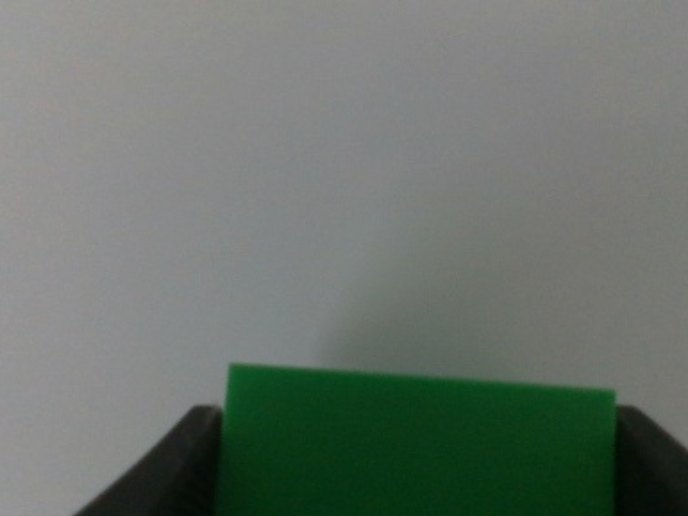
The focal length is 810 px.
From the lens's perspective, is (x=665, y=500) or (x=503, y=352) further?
(x=503, y=352)

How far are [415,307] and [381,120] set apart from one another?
4.2 cm

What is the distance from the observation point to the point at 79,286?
178mm

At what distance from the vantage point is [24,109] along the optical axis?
184 mm

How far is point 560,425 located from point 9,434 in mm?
124

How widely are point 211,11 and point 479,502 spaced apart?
0.417 feet

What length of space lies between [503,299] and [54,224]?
99 millimetres

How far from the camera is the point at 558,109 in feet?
0.564

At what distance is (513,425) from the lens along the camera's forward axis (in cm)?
10.4

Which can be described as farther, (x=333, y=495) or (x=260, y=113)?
(x=260, y=113)

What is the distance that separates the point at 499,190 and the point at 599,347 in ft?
0.126

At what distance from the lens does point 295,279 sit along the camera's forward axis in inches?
6.83

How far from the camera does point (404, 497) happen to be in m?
0.102

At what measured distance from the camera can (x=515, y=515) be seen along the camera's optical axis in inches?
3.97

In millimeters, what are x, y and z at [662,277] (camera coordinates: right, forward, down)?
(65, 166, 4)

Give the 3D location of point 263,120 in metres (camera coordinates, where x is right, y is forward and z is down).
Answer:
(-0.018, 0.178, -0.030)

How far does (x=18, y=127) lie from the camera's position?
0.183 metres

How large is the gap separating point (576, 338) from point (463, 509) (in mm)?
74

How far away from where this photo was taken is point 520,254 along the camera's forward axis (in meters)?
0.169

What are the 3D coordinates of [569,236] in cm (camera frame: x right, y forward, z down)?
(4.7, 16.9, -0.4)
